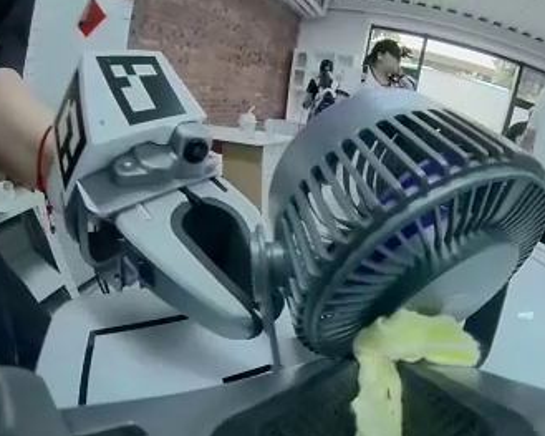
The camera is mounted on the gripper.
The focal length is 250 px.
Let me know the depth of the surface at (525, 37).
1930 mm
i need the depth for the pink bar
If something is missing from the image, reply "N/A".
N/A
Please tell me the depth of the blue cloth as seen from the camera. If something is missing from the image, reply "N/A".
N/A
